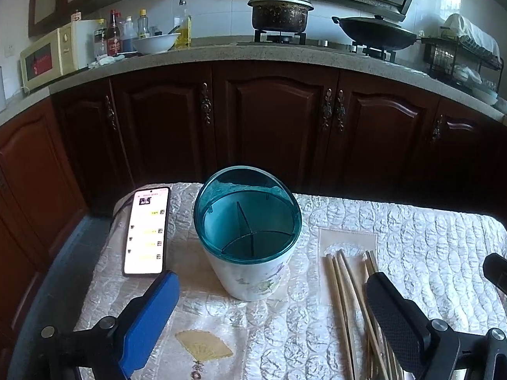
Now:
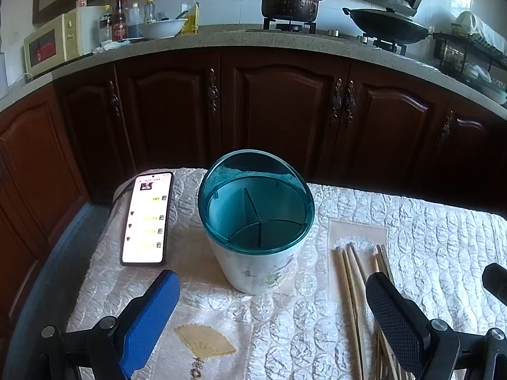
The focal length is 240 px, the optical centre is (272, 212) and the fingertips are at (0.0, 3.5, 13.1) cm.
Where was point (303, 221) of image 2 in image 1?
[291, 231]
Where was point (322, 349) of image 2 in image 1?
[314, 351]
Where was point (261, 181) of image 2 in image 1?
[252, 195]
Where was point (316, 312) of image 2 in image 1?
[308, 316]
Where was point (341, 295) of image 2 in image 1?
[332, 299]
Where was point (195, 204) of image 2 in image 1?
[192, 217]
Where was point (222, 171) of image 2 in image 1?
[216, 186]
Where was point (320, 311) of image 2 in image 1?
[312, 315]
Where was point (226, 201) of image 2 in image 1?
[220, 214]
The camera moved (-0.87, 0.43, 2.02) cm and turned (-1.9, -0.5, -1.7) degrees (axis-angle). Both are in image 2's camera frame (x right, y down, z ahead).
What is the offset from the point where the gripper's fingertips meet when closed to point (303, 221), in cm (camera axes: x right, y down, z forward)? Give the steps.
In image 1: (291, 231)
Lens distortion: small
With the camera's turn undone = (291, 231) rotated by (1.9, 0.5, 1.7) degrees = (293, 224)
Disparity in x = 293 - 303 = -10 px
Pixels from centre = 293 - 272 = 21 px
Depth = (focal length * move right - pixels from centre * move ahead) / disparity = (240 * (-0.87) - 21 * 2.02) / (-10) = (-208.8 - 42.42) / (-10) = -251.22 / (-10) = 25.1 cm
Right of the camera = (x - centre x) * depth / focal length = (303 - 272) * 25.1 / 240 = 3.2 cm
Down from the camera = (y - centre y) * depth / focal length = (221 - 212) * 25.1 / 240 = 0.9 cm
From the fingertips = (right, down, depth) - fingertips = (3.2, 0.9, 25.1) - (0.0, 3.5, 13.1) = (3.2, -2.6, 12.0) cm
Is that point where the fingertips would close? no
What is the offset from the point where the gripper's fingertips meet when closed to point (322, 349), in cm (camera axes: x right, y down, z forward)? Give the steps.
In image 1: (314, 351)
Lens distortion: too large to triangulate
Estimated depth: about 24.2 cm
Right of the camera: about 5.8 cm
Down from the camera: about 16.1 cm
From the fingertips = (right, down, depth) - fingertips = (5.8, 16.1, 24.2) - (0.0, 3.5, 13.1) = (5.8, 12.6, 11.1) cm
Is that point where the fingertips would close? no
